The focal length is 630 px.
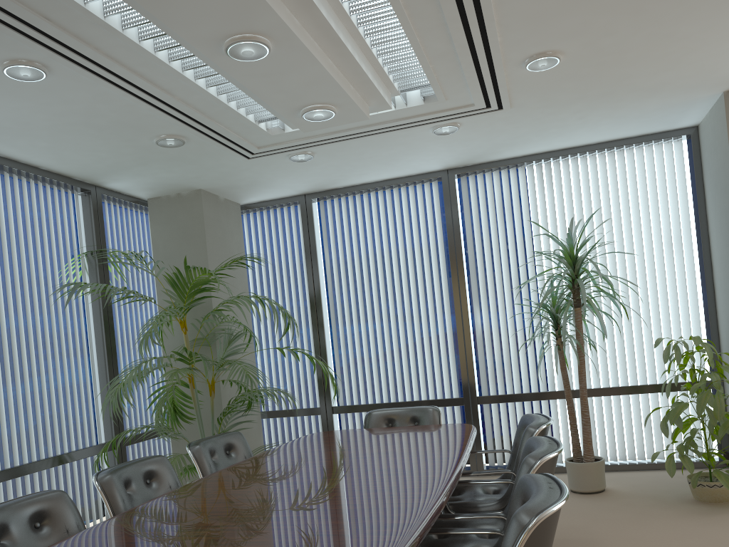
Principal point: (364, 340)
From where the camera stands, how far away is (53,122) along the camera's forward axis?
4.08 meters

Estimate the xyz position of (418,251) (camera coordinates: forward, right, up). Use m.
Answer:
(6.40, 0.55, 0.91)

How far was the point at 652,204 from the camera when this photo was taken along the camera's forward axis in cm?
579

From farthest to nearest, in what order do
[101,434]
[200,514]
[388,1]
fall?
[101,434], [388,1], [200,514]

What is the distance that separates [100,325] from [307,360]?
215cm

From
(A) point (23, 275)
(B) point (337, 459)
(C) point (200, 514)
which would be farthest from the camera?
(A) point (23, 275)

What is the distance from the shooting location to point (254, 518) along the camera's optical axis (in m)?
2.56

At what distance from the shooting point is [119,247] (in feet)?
19.8

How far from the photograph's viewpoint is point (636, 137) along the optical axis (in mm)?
5704

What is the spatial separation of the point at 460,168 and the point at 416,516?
14.8ft

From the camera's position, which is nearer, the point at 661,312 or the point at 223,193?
the point at 661,312

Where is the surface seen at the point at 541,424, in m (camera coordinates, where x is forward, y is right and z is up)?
(3.63, 1.02, -0.49)

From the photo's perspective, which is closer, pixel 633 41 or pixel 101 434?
pixel 633 41

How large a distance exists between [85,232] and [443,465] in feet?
13.1

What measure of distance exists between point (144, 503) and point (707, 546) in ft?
10.6

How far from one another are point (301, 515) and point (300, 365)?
4.31 m

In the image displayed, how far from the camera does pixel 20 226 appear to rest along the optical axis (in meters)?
4.85

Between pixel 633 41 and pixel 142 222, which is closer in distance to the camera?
pixel 633 41

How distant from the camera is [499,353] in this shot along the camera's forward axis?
6189mm

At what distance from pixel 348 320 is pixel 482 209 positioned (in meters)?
1.78

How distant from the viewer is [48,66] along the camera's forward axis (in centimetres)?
333

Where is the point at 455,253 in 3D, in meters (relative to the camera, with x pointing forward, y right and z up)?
(6.23, 0.91, 0.86)

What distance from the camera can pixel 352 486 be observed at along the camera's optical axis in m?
2.97
